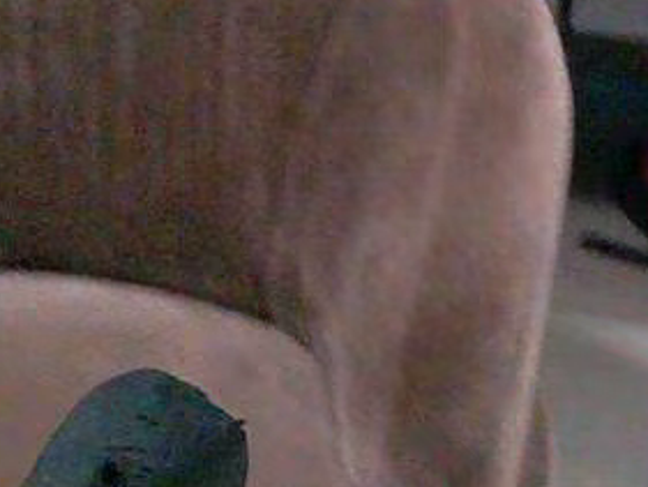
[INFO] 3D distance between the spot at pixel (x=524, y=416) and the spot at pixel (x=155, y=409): 19.6in.
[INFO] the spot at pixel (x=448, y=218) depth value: 21.7in.
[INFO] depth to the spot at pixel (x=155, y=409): 3.4in.
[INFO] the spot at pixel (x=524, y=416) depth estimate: 21.9in.
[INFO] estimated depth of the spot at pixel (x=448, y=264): 21.2in.
